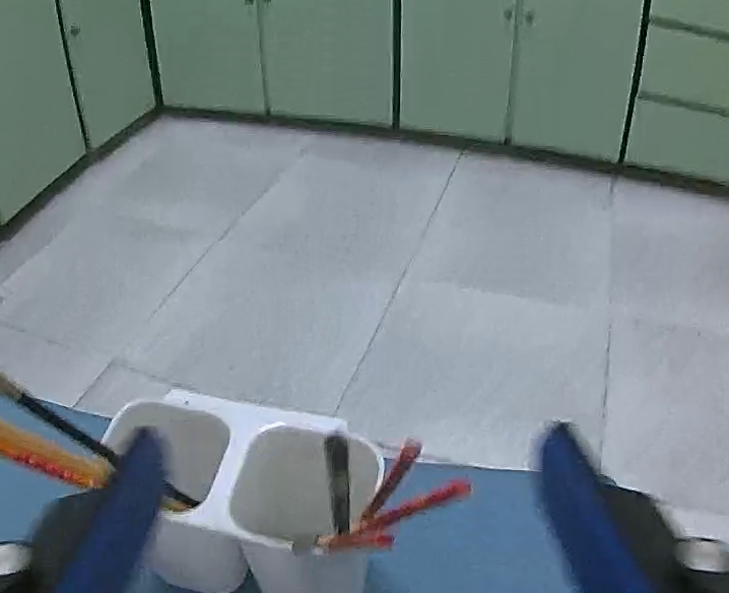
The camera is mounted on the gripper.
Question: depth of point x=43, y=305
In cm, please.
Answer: approximately 139.5 cm

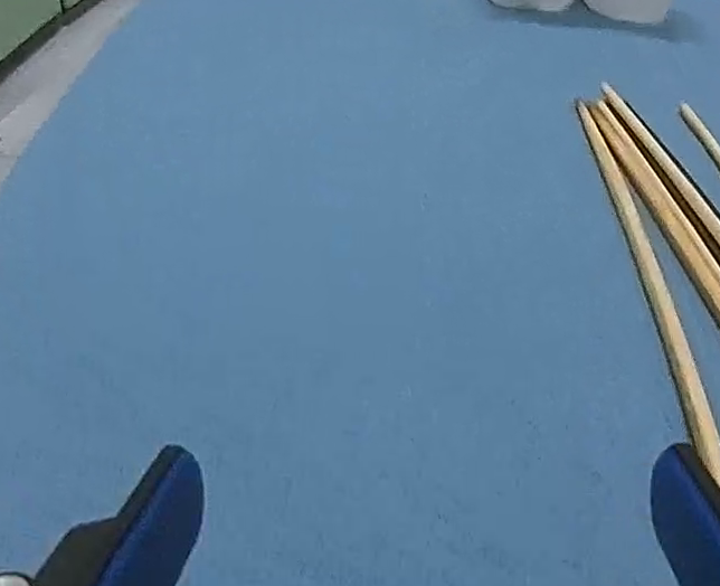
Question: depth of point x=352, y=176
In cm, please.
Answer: approximately 28.5 cm

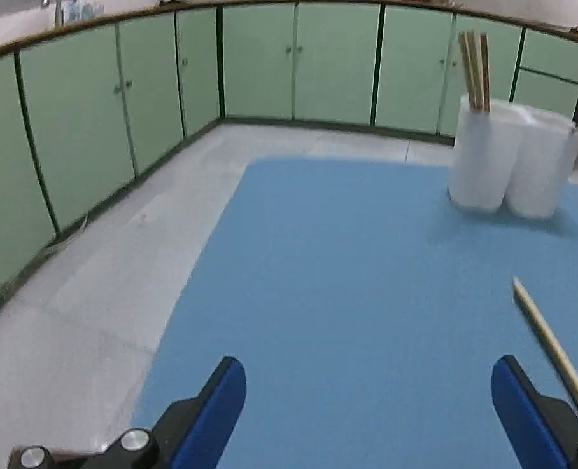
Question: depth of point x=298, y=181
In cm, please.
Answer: approximately 49.5 cm

